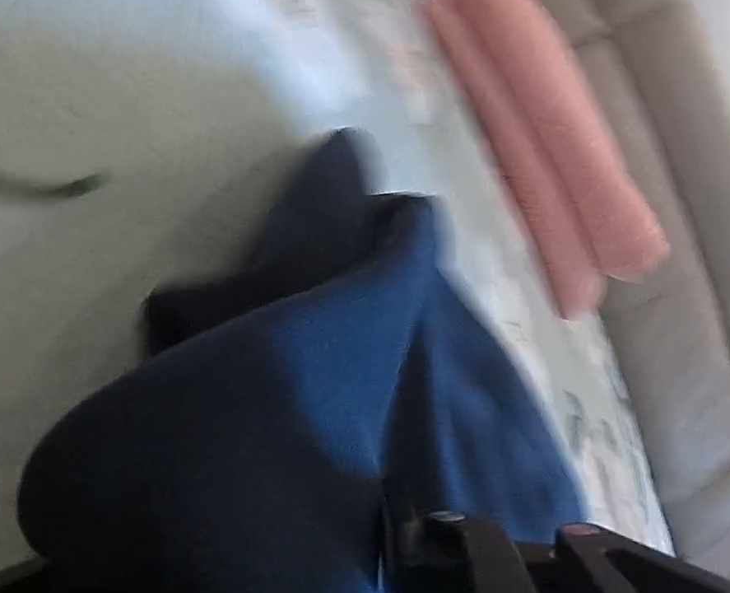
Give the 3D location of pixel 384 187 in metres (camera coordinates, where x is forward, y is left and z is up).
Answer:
(0.401, -0.013, 0.072)

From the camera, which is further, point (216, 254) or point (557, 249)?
point (557, 249)

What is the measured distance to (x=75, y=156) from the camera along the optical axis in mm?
164

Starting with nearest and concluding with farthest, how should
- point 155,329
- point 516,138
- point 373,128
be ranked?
point 155,329 → point 373,128 → point 516,138

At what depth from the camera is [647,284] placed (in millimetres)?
1471

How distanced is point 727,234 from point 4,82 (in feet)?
5.399

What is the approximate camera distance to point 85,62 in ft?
0.589

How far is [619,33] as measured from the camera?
1.344m

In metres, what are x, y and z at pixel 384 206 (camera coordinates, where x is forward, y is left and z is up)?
(0.230, -0.007, 0.034)

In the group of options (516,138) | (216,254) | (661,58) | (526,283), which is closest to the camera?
(216,254)

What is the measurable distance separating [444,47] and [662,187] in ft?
2.626

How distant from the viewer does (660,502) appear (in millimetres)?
1641

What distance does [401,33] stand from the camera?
684 mm

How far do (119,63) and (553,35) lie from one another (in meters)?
0.996

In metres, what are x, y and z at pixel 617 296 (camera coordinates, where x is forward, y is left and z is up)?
(1.492, -0.647, 0.006)

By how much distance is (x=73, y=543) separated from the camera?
0.074m

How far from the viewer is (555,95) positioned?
36.17 inches

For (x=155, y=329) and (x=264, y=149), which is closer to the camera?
(x=155, y=329)

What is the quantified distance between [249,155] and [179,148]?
4.8 cm

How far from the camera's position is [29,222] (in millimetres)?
141

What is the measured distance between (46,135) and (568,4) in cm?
148.9

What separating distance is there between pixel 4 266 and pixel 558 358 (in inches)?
29.67

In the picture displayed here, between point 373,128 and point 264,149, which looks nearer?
point 264,149
